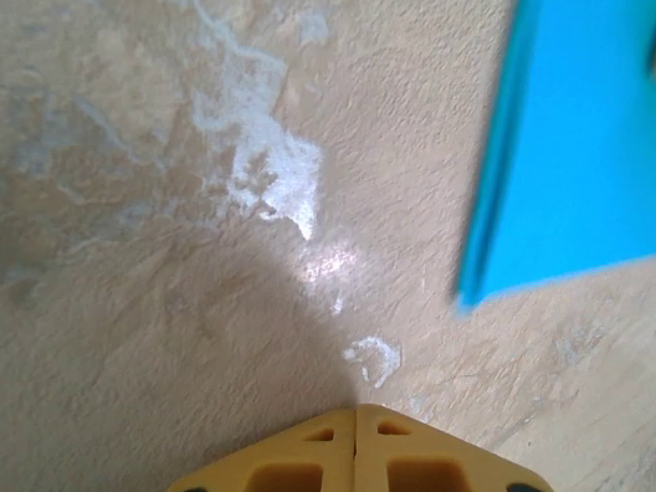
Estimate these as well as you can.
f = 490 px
Tell me how far into the scene the surface at column 100, row 455 sits, measured from the camera.

6.7 centimeters

What distance is the surface at column 266, row 327 from the camera at?

7.5 centimeters

the camera and the surface at column 401, row 440 more than 17 centimeters apart? (yes/no)

no

What's the z-distance of the surface at column 411, row 31 from the camera?

6.9 centimeters

The surface at column 133, row 487 is how far from the camera?

7.2 centimeters

